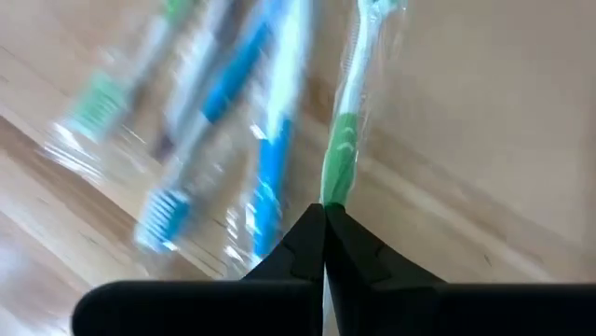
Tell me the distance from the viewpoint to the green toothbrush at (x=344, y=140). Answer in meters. approx. 0.118 meters
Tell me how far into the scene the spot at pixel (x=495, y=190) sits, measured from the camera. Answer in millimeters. approx. 121 millimeters
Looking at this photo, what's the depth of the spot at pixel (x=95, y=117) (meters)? approx. 0.151 meters
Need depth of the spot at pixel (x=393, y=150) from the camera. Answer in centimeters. approx. 12.8 centimeters
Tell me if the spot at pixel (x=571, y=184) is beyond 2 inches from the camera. yes
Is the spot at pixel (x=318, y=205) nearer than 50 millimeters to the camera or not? no
